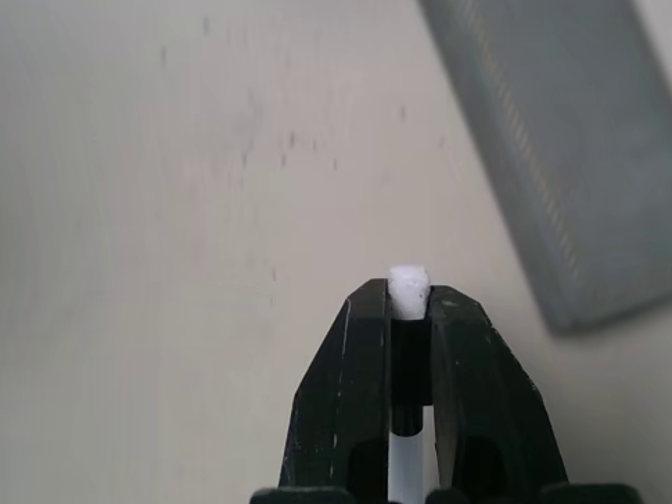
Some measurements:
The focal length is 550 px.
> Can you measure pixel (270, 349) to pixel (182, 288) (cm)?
about 3.7 centimeters
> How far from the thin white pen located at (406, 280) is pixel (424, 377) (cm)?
about 2.1 centimeters
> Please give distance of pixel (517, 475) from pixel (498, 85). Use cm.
about 12.2 centimeters
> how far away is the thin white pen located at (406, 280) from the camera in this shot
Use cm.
about 11.8 centimeters
